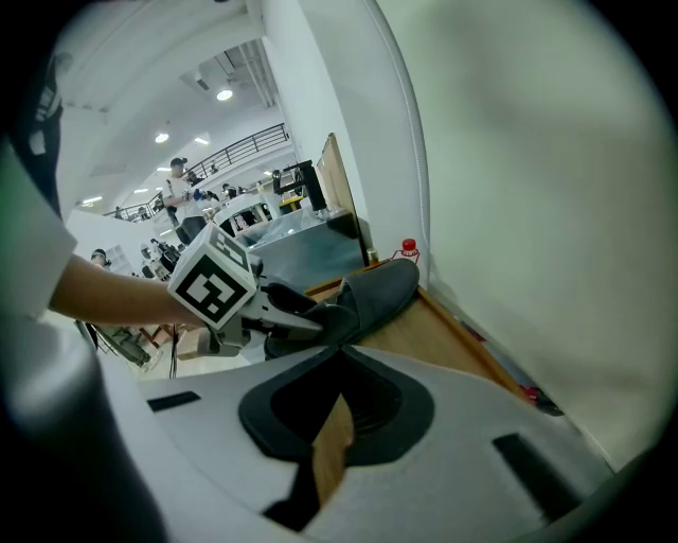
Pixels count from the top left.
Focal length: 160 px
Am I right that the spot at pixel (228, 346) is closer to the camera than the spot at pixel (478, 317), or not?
Yep
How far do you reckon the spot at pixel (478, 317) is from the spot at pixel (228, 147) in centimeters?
778.5 cm
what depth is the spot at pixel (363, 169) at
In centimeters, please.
31.3 cm
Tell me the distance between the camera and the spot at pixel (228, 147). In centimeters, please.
446.0 cm
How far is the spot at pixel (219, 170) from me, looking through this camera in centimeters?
478.3 cm
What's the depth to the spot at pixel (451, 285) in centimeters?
37.2 cm
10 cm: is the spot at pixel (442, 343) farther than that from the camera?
Yep
